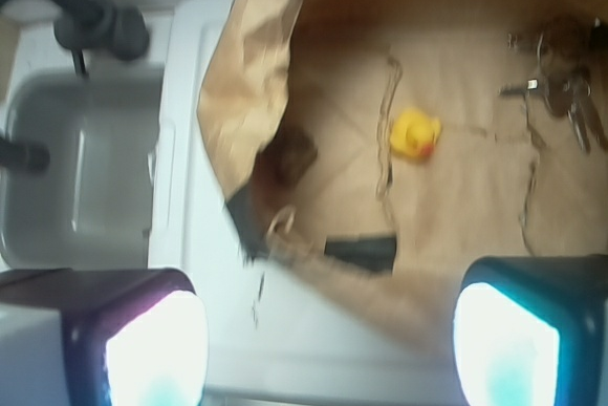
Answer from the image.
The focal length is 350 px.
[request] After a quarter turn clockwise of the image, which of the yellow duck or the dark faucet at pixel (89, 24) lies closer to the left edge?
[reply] The yellow duck
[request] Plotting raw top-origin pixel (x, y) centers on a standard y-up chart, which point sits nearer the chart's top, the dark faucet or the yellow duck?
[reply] The yellow duck
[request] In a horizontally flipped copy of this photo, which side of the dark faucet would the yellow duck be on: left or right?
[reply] Left
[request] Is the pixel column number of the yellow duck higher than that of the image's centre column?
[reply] Yes
